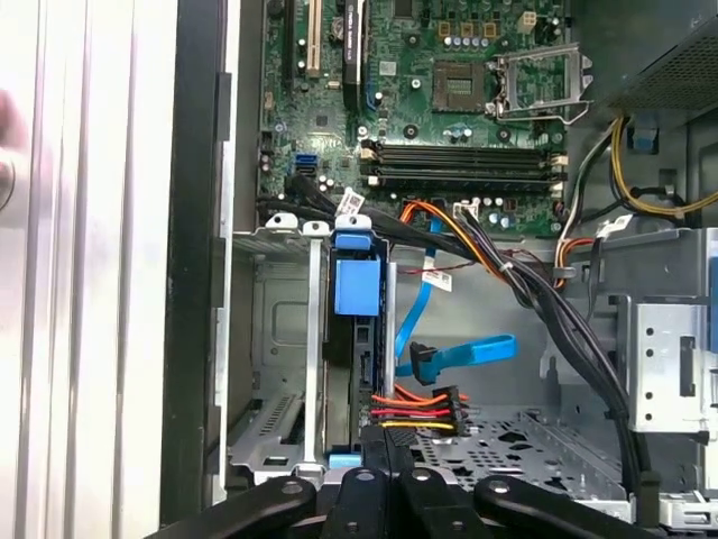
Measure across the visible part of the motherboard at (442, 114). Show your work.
Real size ≈ 23.5 cm
Endpoints: (262, 110), (563, 118)
Size in the image = √((563 - 262)² + (118 - 110)²) = 301 px
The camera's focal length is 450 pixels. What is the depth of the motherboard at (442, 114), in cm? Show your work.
Distance from the camera = focal length · real size / size in the image = 450 · 23.5 / 301 = 35.1 cm
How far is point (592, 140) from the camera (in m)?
0.36
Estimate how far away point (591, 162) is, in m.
0.35
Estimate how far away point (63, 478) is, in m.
0.37
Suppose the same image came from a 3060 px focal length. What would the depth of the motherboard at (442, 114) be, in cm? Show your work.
Distance from the camera = focal length · real size / size in the image = 3060 · 23.5 / 301 = 238.9 cm
